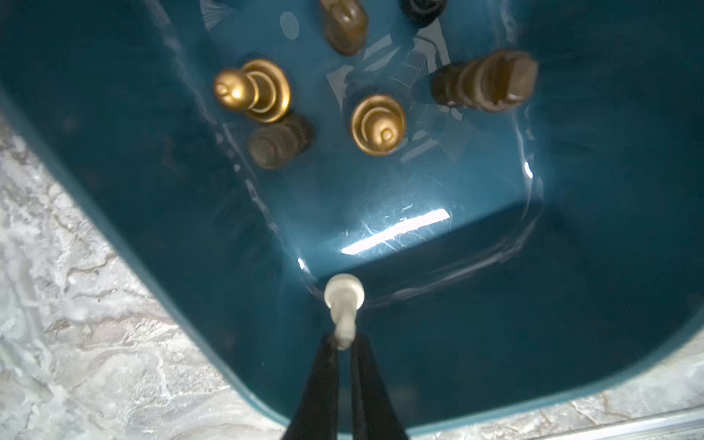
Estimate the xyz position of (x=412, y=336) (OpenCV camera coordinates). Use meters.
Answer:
(0.034, 0.061, 0.126)

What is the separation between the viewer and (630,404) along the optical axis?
178 millimetres

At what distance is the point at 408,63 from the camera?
10.7 centimetres

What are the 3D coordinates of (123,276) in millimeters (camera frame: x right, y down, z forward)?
(-148, 43, 163)

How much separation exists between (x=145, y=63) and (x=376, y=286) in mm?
150

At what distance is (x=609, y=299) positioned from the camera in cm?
9.0

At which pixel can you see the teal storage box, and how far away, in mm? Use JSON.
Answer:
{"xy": [609, 228], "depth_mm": 93}

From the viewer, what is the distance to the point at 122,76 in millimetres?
90

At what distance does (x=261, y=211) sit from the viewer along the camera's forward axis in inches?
5.25

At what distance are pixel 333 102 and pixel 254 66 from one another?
3.6 centimetres

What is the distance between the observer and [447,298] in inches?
5.23

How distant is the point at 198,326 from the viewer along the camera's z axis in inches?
3.32

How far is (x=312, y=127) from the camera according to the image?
0.389 feet

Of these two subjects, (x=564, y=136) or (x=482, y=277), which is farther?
(x=482, y=277)

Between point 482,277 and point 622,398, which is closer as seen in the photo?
point 482,277

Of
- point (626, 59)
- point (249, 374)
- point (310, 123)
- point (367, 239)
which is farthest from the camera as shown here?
point (367, 239)

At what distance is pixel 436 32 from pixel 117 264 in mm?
221

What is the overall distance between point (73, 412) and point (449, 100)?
375mm
